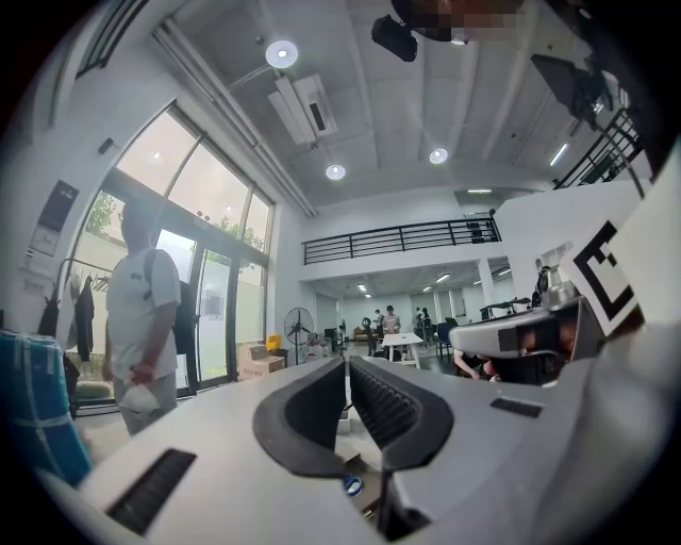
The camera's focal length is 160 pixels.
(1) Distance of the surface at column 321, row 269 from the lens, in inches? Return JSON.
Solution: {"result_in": 166.9}
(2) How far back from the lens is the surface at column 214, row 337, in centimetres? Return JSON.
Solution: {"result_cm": 206.4}
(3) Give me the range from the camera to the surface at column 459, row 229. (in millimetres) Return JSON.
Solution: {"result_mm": 3661}
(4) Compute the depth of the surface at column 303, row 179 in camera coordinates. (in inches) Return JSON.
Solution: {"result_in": 181.6}
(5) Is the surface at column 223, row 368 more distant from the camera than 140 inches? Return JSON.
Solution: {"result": false}
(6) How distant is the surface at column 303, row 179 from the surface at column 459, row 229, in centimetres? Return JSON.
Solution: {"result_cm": 482.2}
